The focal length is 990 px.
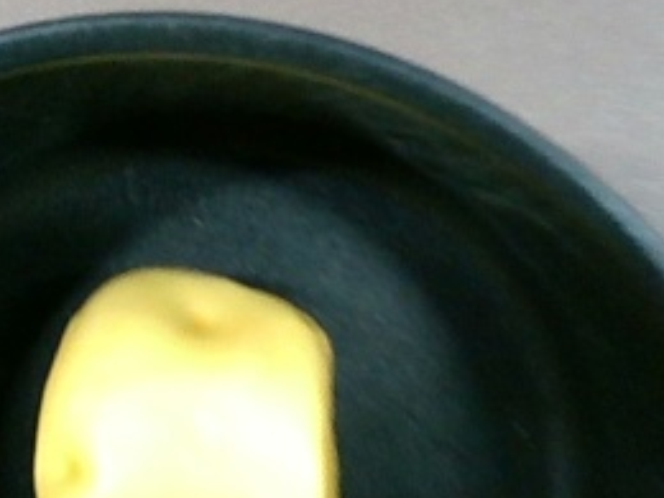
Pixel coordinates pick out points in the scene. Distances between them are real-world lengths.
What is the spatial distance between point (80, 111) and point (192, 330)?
4.5cm

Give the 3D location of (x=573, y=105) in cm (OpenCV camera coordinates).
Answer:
(5.1, -3.0, 21.2)

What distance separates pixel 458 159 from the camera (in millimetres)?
157

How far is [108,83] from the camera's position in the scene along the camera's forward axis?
0.153m

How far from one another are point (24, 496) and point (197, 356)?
0.076 m

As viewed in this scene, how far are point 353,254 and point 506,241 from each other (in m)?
0.033

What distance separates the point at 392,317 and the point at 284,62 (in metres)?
0.098

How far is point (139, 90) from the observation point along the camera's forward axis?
0.163 m

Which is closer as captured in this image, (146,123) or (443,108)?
(443,108)

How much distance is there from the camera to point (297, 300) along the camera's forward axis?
0.702 ft

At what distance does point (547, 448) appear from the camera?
0.703 feet

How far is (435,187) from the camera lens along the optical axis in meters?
0.205

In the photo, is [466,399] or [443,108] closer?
[443,108]

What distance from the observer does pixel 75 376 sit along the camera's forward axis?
0.560ft

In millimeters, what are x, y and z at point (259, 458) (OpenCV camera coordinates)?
(-12, 35, 166)

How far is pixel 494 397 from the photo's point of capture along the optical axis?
0.704ft

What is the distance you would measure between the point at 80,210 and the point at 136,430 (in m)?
0.064

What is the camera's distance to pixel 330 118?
0.597 feet

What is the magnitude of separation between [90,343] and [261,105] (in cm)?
5.4

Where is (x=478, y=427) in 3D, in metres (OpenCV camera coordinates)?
(0.032, 0.039, 0.215)
